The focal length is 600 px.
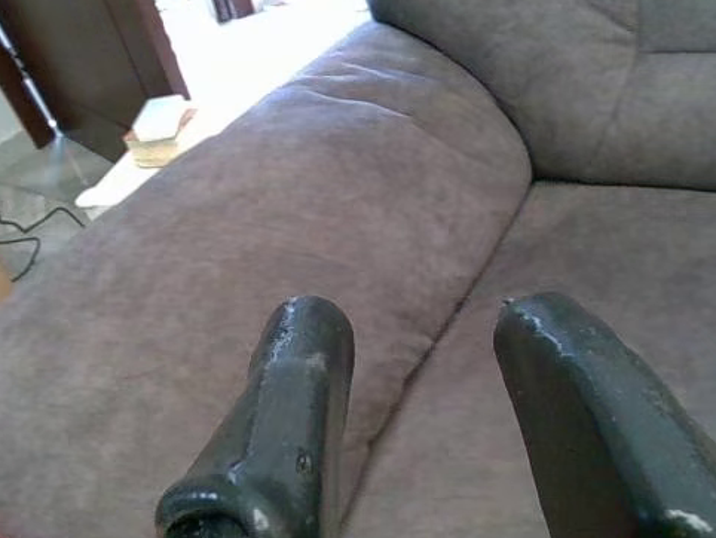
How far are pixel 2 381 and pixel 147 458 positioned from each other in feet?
0.340

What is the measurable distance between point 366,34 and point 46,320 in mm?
454

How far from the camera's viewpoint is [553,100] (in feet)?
1.871

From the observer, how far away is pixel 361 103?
54.6cm

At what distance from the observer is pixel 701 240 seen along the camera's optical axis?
0.493 m

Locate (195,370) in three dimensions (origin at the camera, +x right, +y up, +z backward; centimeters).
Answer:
(-9.4, -5.9, -34.4)

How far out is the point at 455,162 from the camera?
533mm

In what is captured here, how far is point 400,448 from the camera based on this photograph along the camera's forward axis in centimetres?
40.1

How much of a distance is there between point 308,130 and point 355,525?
311 millimetres

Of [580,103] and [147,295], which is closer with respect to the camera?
[147,295]

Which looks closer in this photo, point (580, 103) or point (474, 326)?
point (474, 326)

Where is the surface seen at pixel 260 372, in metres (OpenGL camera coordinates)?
(-0.012, -0.013, -0.074)

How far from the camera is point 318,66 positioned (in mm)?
625

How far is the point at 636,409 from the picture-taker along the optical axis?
6.6cm

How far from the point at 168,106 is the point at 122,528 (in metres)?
0.784

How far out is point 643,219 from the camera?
0.531m

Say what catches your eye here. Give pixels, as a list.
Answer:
- armrest (265, 326)

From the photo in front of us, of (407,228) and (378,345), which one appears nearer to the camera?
(378,345)
